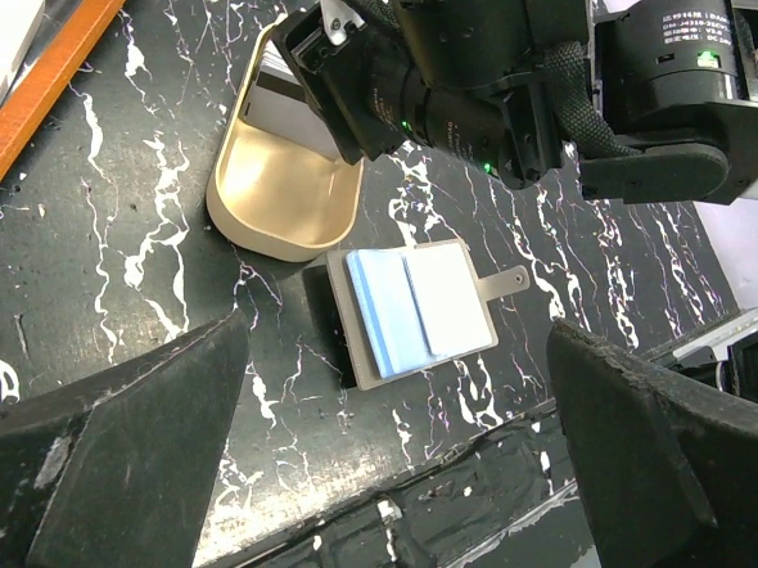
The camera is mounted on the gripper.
(1) Align with the tan tray at <284, 202>: left or right?
a: left
b: right
Solution: a
(2) How far should I advance the hand so its fingertips are level with the tan tray at <284, 202>?
a: 14.2cm
b: 29.0cm
c: 9.9cm
d: 20.3cm
Solution: d
